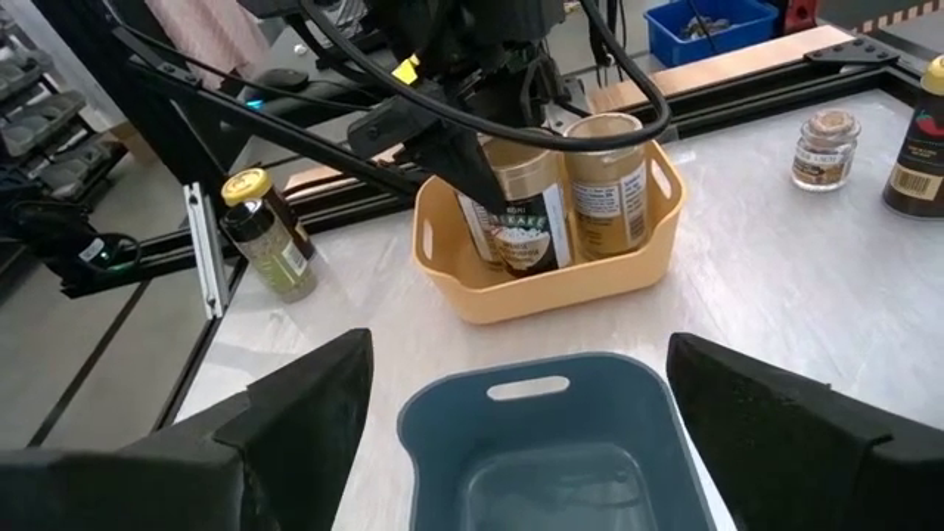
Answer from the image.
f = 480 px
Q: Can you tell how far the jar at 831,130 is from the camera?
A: 376 millimetres.
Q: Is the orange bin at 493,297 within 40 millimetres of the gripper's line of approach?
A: No.
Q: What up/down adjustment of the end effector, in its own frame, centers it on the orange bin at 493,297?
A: Down 94 millimetres.
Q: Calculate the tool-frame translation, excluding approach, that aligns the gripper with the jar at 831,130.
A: Right 268 millimetres, then up 26 millimetres.
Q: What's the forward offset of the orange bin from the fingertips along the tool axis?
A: 241 millimetres.
